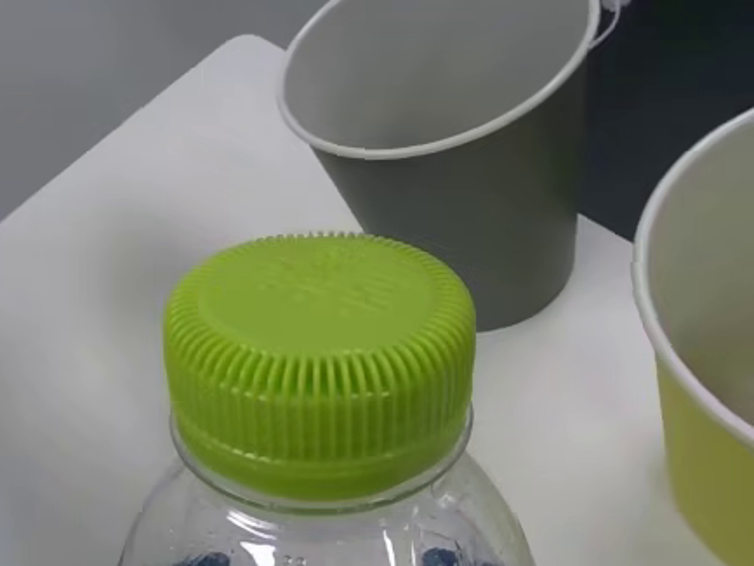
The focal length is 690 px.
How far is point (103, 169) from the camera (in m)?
0.929
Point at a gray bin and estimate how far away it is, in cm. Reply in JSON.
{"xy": [457, 105], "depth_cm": 57.9}
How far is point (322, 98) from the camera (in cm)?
51.1
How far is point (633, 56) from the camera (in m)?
1.756
